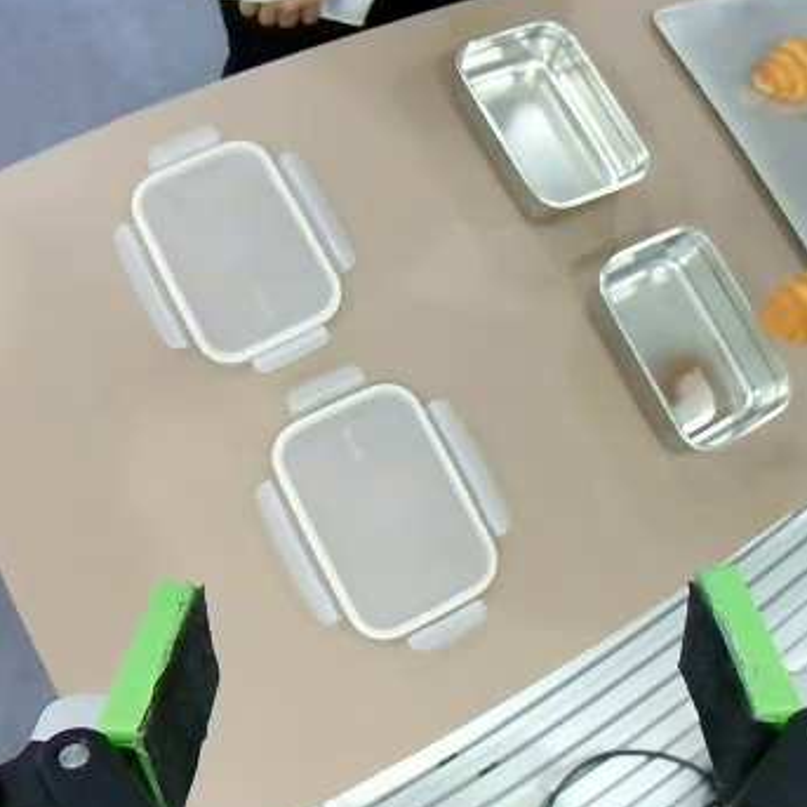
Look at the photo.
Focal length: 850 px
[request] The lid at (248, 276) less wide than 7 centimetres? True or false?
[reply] false
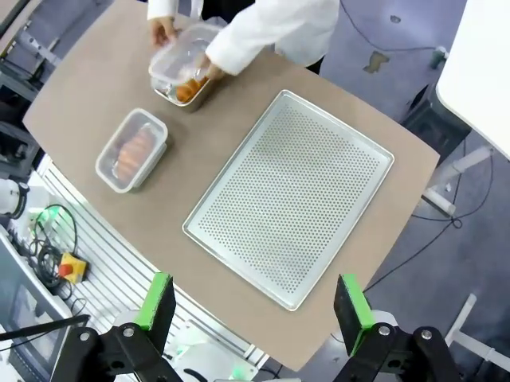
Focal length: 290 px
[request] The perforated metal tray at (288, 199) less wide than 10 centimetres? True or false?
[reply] false
